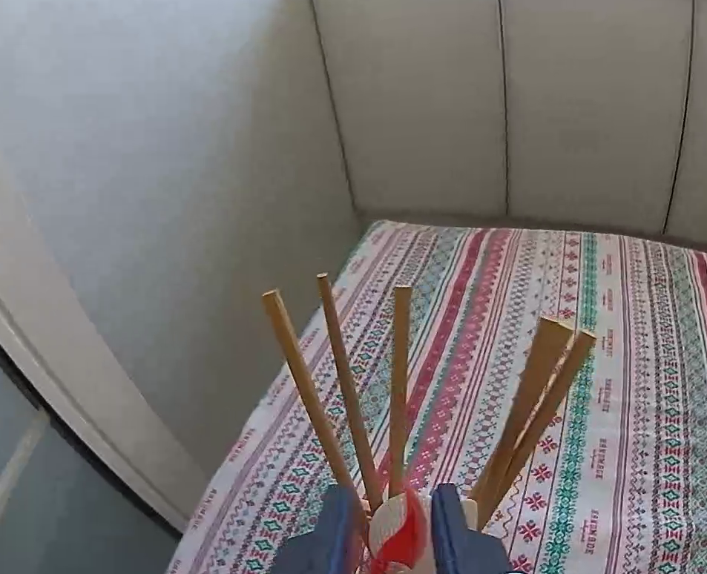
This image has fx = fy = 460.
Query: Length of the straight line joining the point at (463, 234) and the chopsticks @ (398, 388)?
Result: ~444 millimetres.
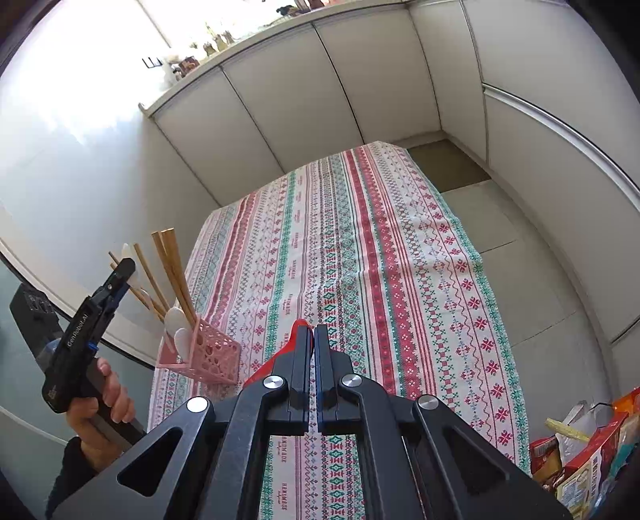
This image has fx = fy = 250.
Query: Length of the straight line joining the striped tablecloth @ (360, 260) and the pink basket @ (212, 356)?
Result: ~261 millimetres.
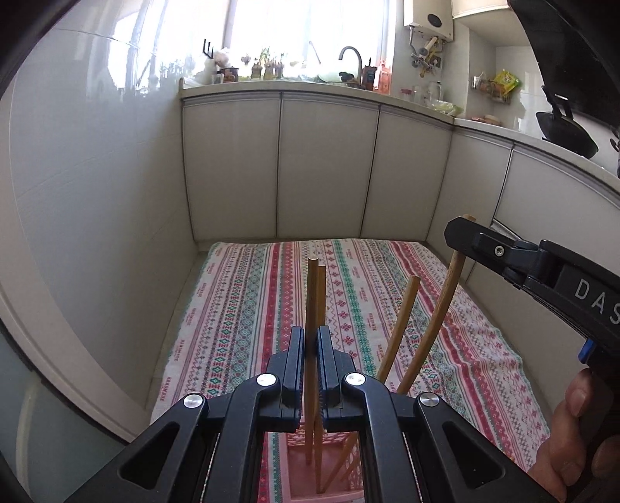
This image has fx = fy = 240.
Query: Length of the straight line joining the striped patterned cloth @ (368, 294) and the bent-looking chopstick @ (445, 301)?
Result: ~336 millimetres.
